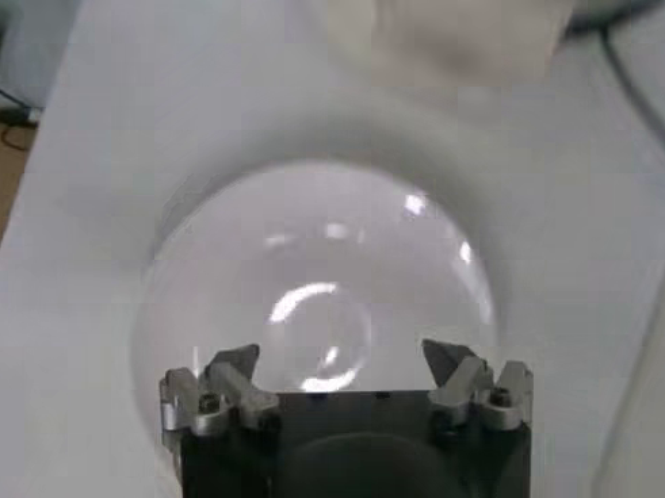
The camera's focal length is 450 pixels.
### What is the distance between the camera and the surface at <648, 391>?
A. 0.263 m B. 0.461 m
B. 0.461 m

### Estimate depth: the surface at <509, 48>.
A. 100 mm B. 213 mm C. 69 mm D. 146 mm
B. 213 mm

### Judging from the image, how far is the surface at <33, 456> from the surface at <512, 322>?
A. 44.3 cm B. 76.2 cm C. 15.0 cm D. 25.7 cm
A. 44.3 cm

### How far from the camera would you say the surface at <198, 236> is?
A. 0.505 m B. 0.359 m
B. 0.359 m

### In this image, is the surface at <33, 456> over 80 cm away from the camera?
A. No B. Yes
A. No

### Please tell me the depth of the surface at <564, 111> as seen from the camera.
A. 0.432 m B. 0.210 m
A. 0.432 m

